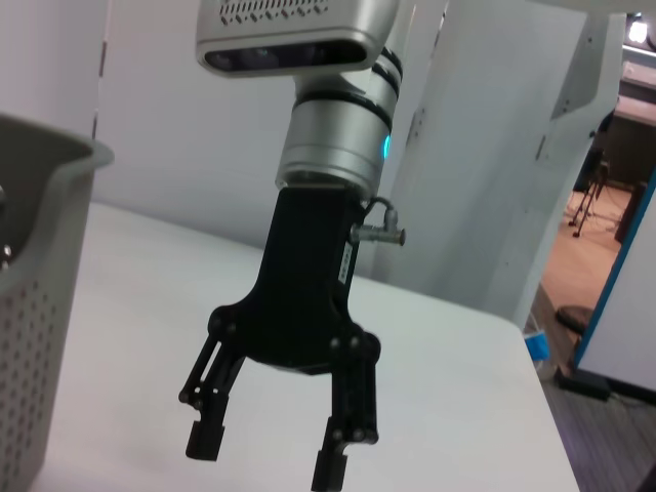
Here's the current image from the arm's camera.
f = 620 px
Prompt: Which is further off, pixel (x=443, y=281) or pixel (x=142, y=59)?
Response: pixel (x=443, y=281)

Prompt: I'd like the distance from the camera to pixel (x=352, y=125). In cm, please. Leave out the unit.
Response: 29.2

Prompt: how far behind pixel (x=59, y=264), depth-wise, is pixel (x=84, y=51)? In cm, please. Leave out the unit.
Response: 44.5

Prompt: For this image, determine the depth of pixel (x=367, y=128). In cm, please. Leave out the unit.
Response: 29.6

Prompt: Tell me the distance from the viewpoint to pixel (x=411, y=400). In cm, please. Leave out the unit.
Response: 53.4

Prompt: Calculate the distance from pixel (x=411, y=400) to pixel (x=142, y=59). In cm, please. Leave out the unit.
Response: 51.6

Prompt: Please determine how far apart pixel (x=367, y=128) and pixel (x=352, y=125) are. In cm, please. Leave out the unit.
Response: 0.8

